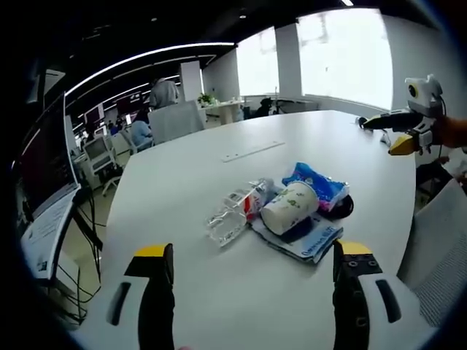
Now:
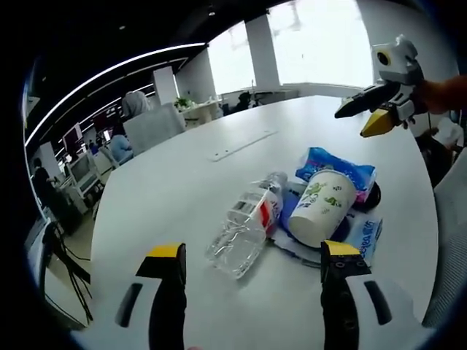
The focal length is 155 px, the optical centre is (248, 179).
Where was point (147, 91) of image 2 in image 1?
[173, 81]
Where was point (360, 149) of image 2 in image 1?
[351, 168]
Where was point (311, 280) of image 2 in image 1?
[271, 258]
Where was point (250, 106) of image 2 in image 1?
[271, 111]
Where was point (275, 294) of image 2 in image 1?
[243, 261]
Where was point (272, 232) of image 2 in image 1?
[252, 219]
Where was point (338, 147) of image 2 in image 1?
[332, 164]
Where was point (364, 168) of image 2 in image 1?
[337, 185]
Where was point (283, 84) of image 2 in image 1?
[305, 94]
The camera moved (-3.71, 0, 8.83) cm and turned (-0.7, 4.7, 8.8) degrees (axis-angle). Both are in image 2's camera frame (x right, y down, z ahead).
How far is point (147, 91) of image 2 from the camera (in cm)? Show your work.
Match in image 1: (173, 81)
Lens distortion: too large to triangulate
Depth ~ 420.8 cm
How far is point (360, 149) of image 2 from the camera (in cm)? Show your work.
Match in image 1: (351, 168)
Lens distortion: too large to triangulate
Depth ~ 36.9 cm
